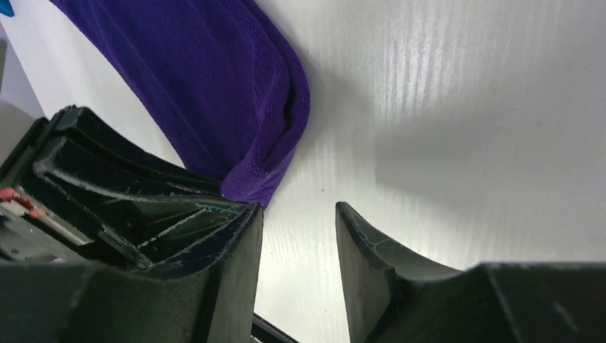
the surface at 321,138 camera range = 6.7 in.
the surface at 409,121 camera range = 5.3 in.
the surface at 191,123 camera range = 9.3 in.
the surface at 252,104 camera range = 7.4 in.
